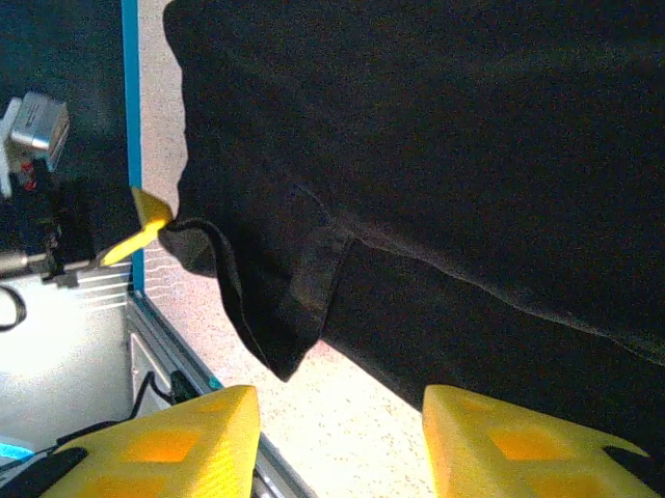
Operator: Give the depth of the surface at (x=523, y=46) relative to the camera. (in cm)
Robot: 16.5 cm
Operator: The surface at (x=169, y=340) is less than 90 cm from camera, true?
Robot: yes
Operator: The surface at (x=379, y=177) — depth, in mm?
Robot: 228 mm
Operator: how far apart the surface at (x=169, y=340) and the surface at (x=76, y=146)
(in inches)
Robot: 11.9 in
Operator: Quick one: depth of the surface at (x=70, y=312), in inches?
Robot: 25.0 in
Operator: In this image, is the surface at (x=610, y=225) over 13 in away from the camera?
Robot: no
